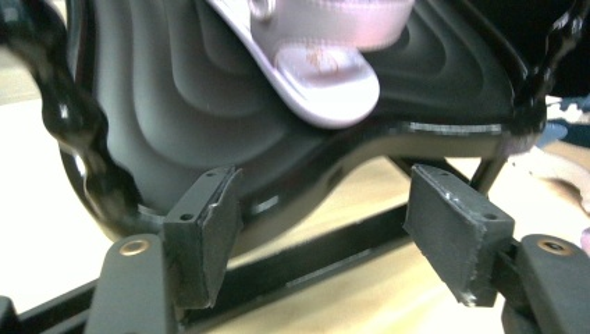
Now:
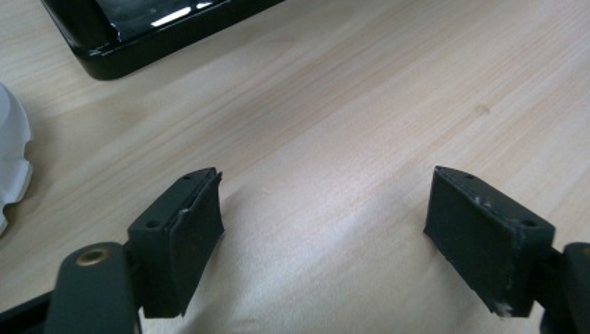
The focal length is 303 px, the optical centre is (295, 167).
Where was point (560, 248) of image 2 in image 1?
on the gripper
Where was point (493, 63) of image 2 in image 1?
out of view
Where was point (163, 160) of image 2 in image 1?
out of view
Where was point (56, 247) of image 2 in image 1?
out of view
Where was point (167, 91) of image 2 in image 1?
out of view
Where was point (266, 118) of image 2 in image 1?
out of view
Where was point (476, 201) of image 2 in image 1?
on the gripper
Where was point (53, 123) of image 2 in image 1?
out of view
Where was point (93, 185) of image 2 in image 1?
out of view
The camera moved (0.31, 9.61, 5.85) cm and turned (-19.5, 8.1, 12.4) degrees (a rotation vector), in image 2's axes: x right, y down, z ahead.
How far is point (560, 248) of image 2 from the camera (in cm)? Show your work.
Same point in image 1: it moves with the camera, so can't triangulate
Estimated depth ≈ 9.8 cm
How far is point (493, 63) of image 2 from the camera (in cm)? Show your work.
Same point in image 1: out of view, so can't triangulate
Estimated depth ≈ 14.5 cm
